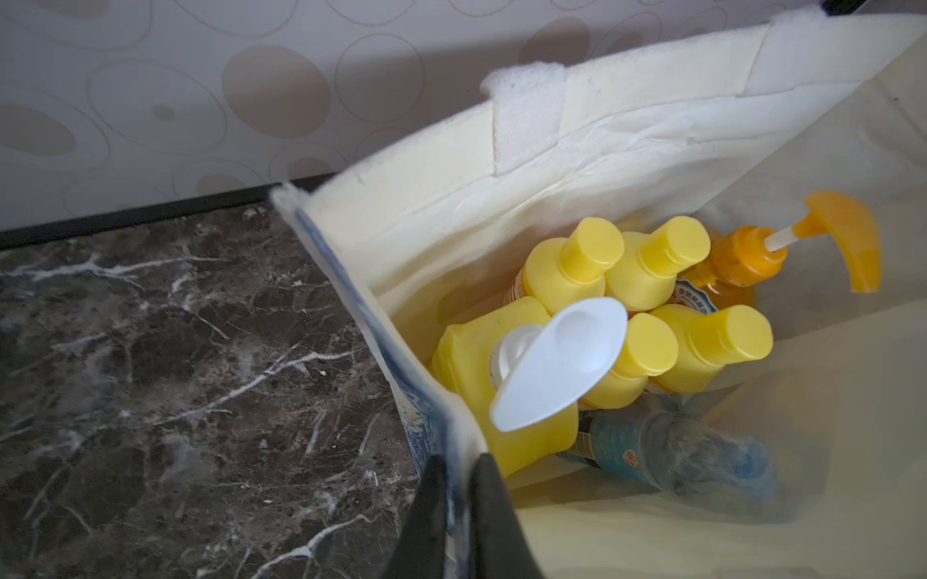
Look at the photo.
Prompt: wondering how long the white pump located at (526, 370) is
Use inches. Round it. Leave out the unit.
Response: 2

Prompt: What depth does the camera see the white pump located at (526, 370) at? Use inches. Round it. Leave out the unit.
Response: 4

